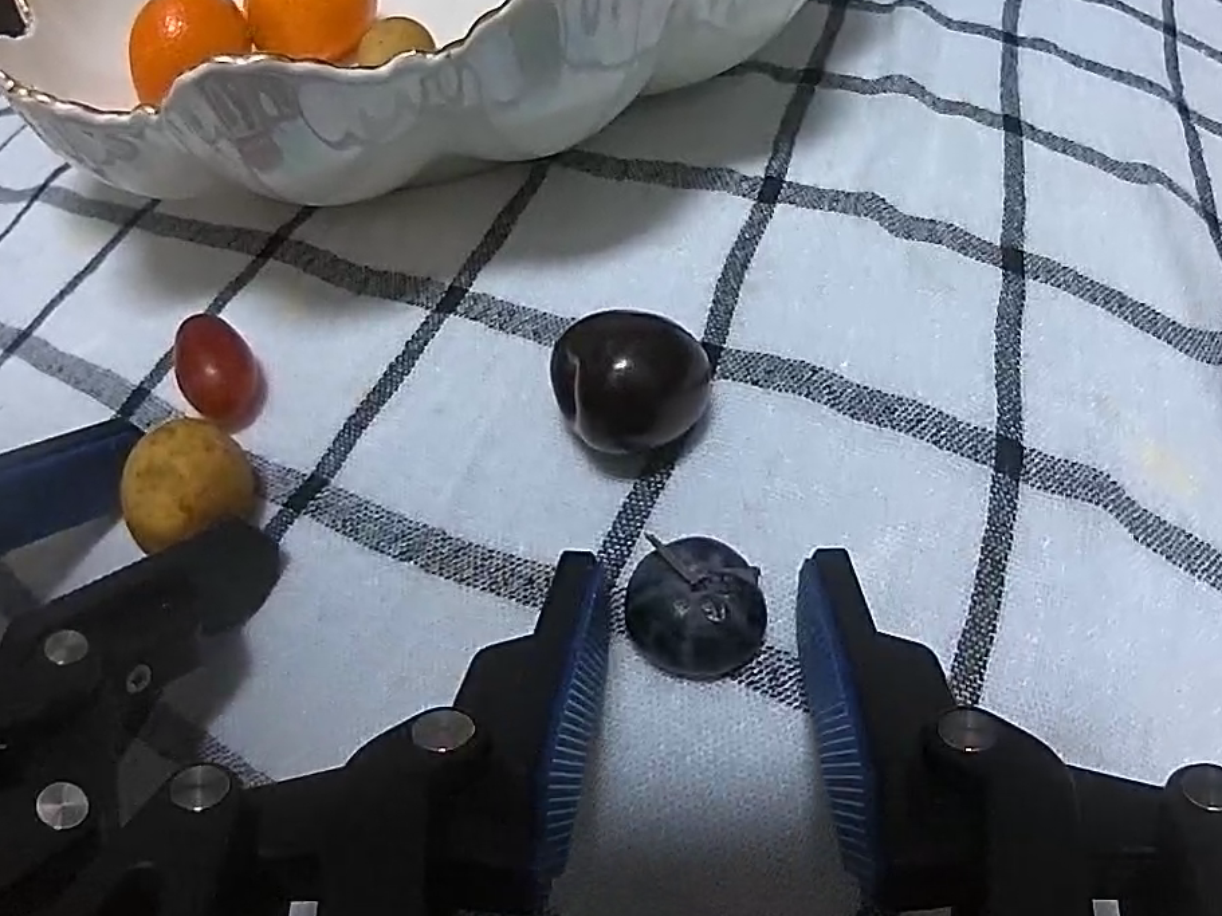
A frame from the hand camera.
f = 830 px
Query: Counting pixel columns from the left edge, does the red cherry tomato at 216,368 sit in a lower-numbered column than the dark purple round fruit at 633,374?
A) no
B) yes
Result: B
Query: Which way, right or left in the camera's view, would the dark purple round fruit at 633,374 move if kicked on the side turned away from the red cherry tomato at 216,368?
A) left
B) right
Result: A
